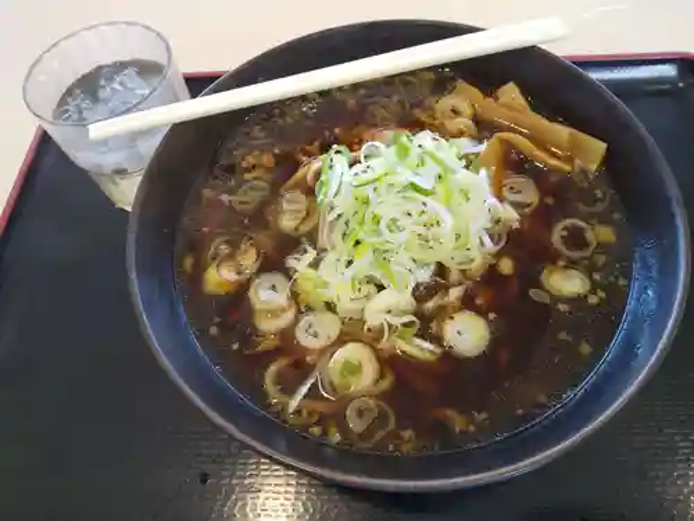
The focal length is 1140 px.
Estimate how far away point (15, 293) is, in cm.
52.2
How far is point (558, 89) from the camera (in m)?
0.51
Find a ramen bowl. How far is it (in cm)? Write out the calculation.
Position in the image: (453, 463)
Opposite edges: (132, 275), (686, 263)
Span in pixels = sqrt((686 - 132)^2 + (275 - 263)^2) = 554 px
True span ≈ 22.7 cm
Distance from the camera = focal length * true span / span in pixels = 1140 * 22.7 / 554 = 46.7 cm
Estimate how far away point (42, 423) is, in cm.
48.6
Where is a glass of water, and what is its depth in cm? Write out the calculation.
Position in the image: (104, 95)
Opposite edges: (104, 24), (118, 206)
Span in pixels = sqrt((118 - 104)^2 + (206 - 24)^2) = 183 px
True span ≈ 8.7 cm
Distance from the camera = focal length * true span / span in pixels = 1140 * 8.7 / 183 = 54.2 cm
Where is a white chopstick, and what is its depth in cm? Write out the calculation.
Position in the image: (339, 75)
Opposite edges: (89, 134), (564, 25)
Span in pixels = sqrt((564 - 89)^2 + (134 - 25)^2) = 487 px
True span ≈ 20.1 cm
Distance from the camera = focal length * true span / span in pixels = 1140 * 20.1 / 487 = 47.1 cm
